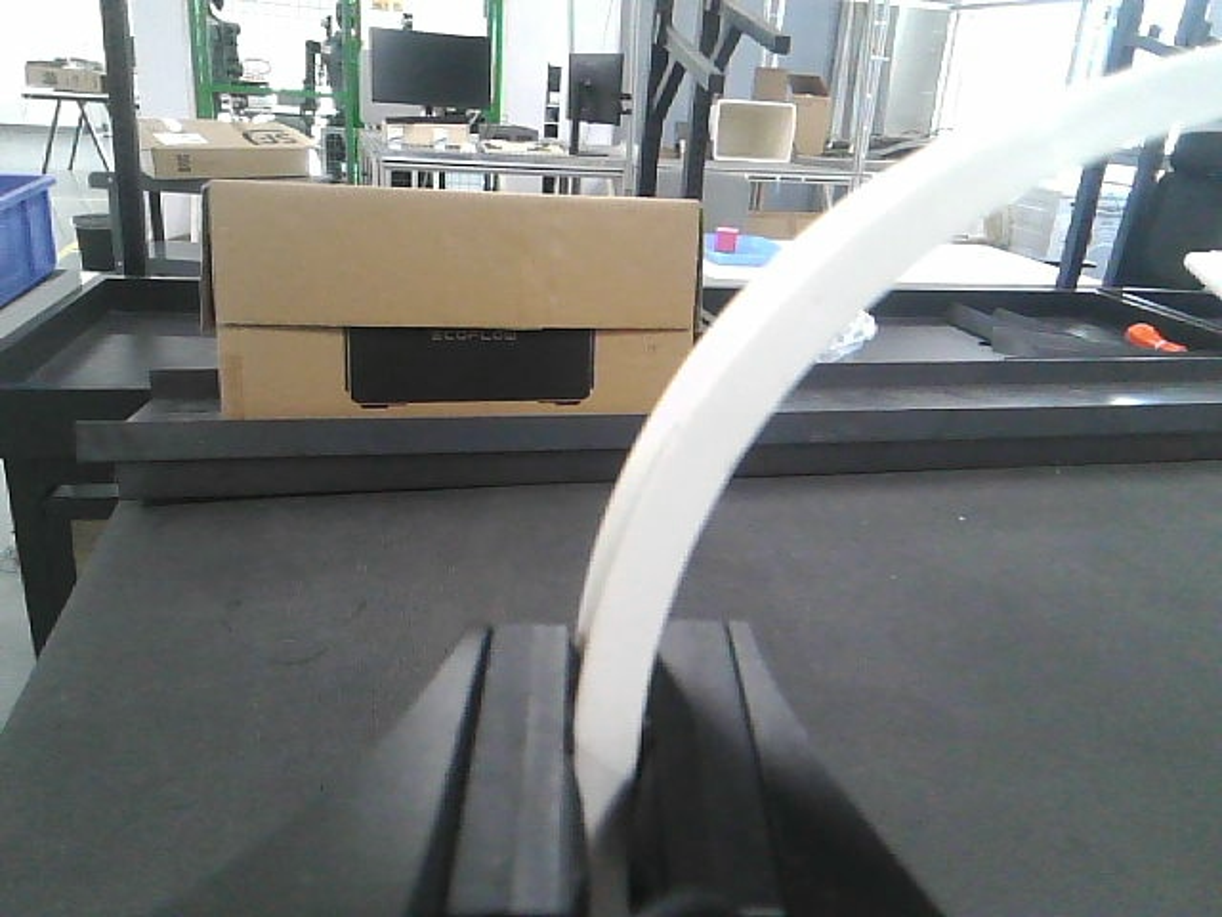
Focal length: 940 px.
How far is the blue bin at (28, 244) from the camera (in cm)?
146.4
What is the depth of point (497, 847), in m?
0.07
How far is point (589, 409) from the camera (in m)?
0.95
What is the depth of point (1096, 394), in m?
1.23
